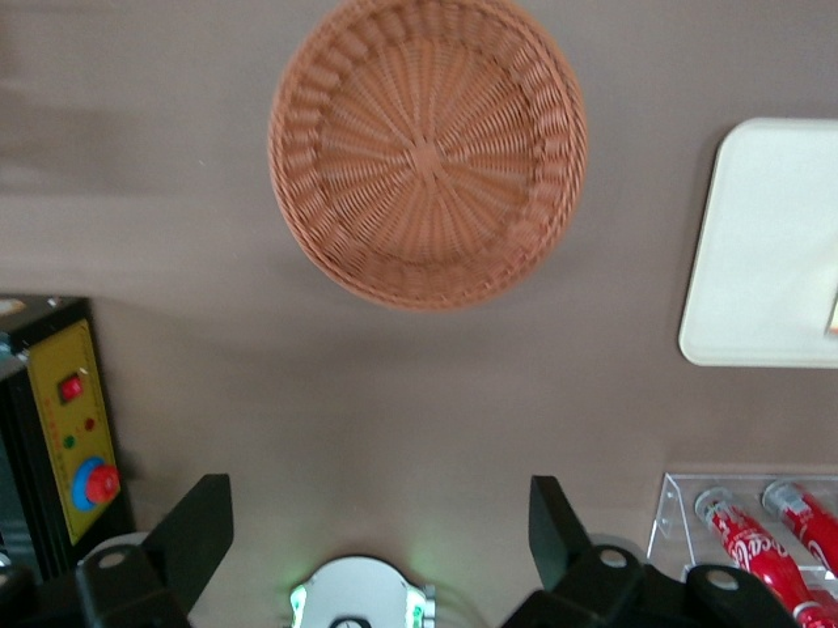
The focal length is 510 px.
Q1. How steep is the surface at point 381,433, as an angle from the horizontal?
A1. 0 degrees

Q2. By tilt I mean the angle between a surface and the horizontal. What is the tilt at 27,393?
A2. 88 degrees

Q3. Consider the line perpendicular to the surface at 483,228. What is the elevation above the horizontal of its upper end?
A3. 88 degrees

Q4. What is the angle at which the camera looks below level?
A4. 71 degrees

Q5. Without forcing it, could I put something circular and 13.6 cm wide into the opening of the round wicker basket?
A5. yes

